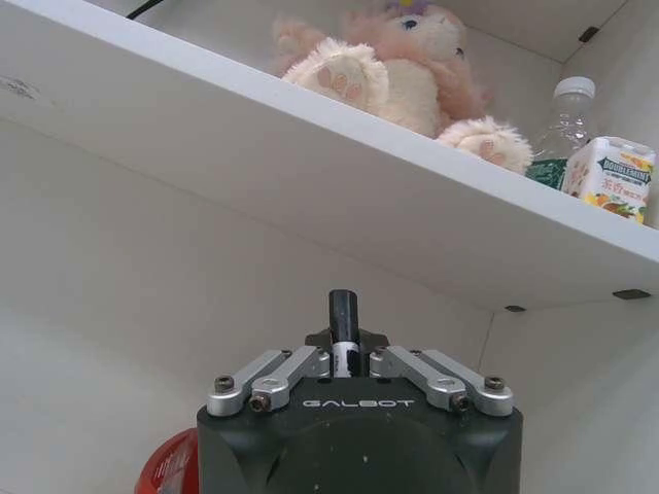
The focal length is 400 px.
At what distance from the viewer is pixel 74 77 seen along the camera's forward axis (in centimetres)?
25.9

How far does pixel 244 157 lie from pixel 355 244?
0.14 meters

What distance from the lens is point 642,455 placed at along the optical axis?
216 millimetres

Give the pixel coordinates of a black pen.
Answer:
[342, 334]

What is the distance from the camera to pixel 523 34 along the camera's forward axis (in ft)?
1.62

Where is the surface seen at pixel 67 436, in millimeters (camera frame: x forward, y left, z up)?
(373, 240, -174)

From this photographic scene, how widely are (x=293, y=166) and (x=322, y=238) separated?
14.8 cm

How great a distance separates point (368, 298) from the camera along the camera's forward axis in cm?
42.5

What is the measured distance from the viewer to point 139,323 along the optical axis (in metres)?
0.40

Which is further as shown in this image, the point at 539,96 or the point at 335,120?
the point at 539,96

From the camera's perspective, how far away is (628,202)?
0.26 meters

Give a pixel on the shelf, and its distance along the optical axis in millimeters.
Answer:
[309, 174], 267 millimeters

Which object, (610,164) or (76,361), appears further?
(76,361)

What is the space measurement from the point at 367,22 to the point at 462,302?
0.31 meters

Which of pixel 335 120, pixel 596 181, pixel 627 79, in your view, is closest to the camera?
pixel 335 120

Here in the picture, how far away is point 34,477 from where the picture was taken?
365 mm

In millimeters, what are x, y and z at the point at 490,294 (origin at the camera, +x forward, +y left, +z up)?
(375, -154, -41)

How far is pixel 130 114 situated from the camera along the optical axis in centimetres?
28.5

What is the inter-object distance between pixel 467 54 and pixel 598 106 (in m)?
0.18
